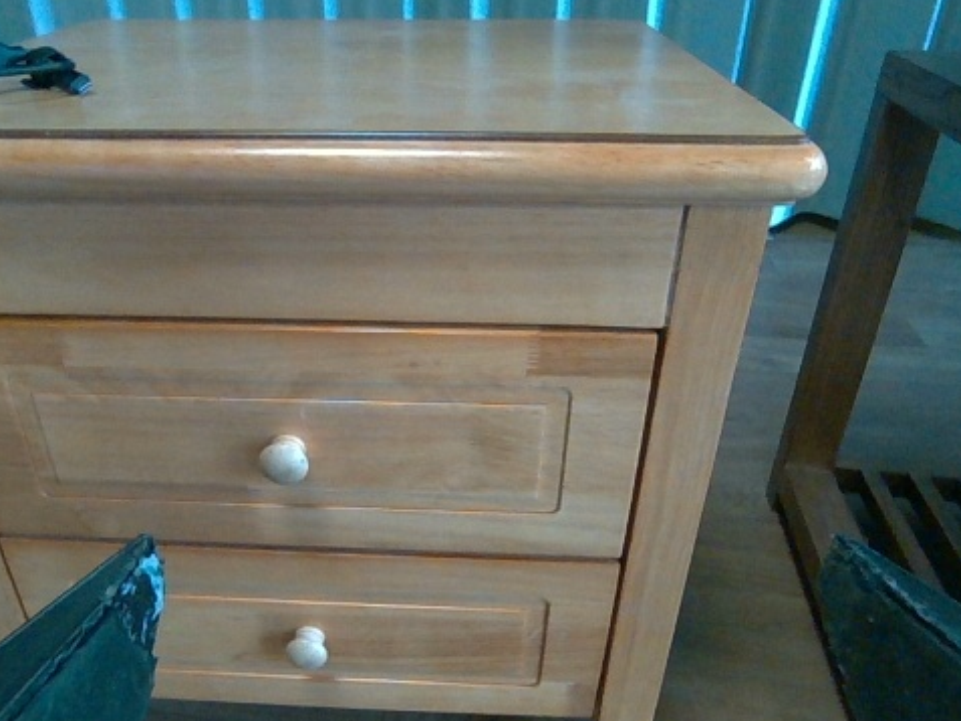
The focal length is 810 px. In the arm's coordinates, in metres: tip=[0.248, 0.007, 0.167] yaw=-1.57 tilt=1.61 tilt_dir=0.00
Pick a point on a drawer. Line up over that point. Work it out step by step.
Drawer: pixel (291, 431)
Where the gripper would land: below the image
Offset right in the image ≈ -0.075 m
Offset up in the image ≈ 0.282 m
Image right, in the arm's axes = (cos(yaw), sin(yaw)) = (cos(-1.57), sin(-1.57)) = (0.001, -1.000)
Image up, in the arm's axes = (-sin(yaw), cos(yaw)) = (1.000, 0.001)
Move = offset right * image right + offset up * image up = -0.075 * (0.001, -1.000) + 0.282 * (1.000, 0.001) = (0.282, 0.075) m
Target = tip + move = (0.248, 0.007) + (0.282, 0.075) = (0.530, 0.082) m
Length of the move = sqrt(0.282^2 + 0.075^2) = 0.292 m
Already lined up (within 0.02 m)? 0.292 >= 0.02, so no
